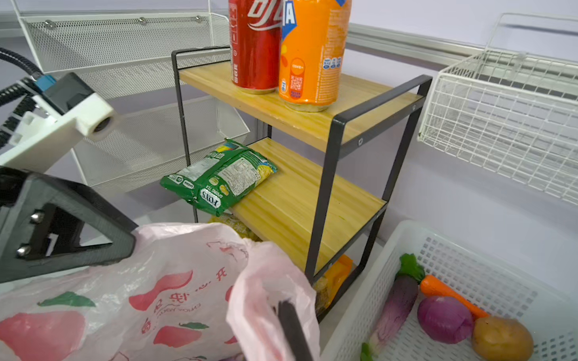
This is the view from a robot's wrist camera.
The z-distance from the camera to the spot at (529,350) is 16 inches.
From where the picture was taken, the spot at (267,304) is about 4 inches away.
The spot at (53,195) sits 7 inches from the camera.
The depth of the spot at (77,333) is 8 inches.
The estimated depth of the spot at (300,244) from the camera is 15 inches.
